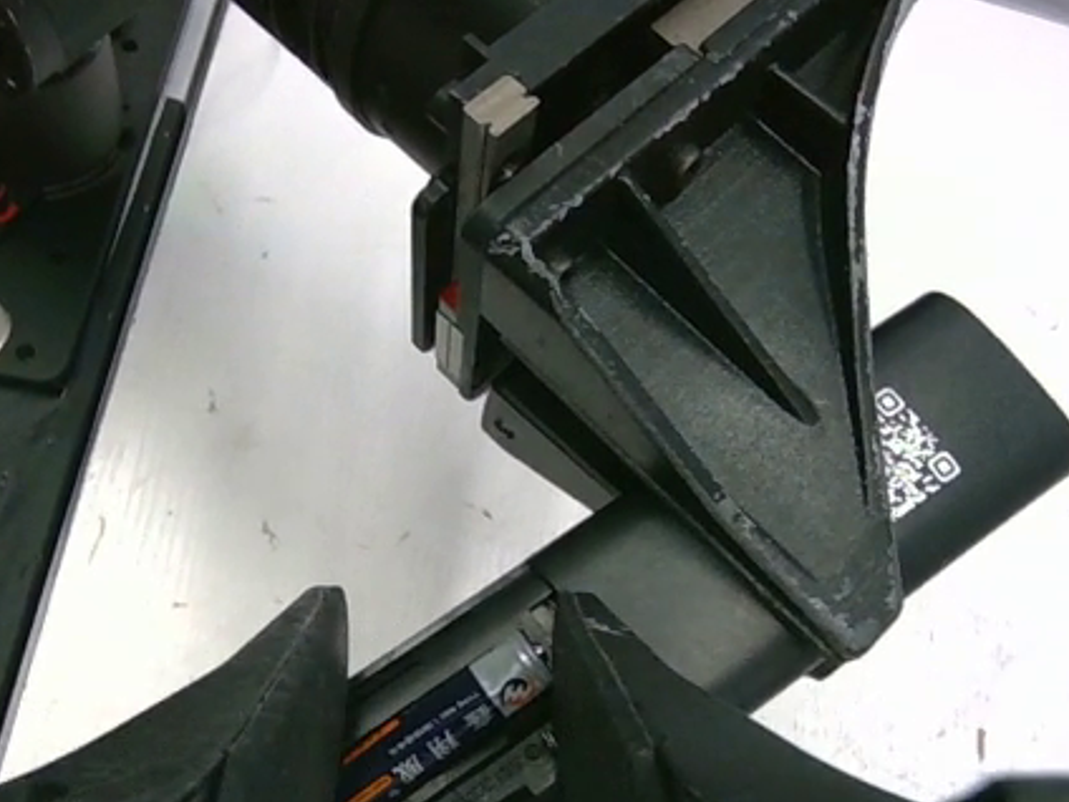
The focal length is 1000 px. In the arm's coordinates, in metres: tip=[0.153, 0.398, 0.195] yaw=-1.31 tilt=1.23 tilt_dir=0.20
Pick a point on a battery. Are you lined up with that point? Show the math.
Battery: at (452, 740)
Spot straight below the gripper: (443, 625)
Offset right in the image ≈ 0.001 m
Offset up in the image ≈ -0.017 m
Image right, in the arm's axes = (cos(yaw), sin(yaw)) = (cos(-1.31), sin(-1.31)) = (0.258, -0.966)
Image up, in the arm's axes = (-sin(yaw), cos(yaw)) = (0.966, 0.258)
Move = offset right * image right + offset up * image up = 0.001 * (0.258, -0.966) + (-0.017) * (0.966, 0.258) = (-0.016, -0.005) m
Goal = tip + move = (0.153, 0.398) + (-0.016, -0.005) = (0.137, 0.393) m
Distance to move = sqrt((-0.016)^2 + (-0.005)^2) = 0.017 m
Lined up (within 0.02 m)? 0.017 < 0.02, so yes
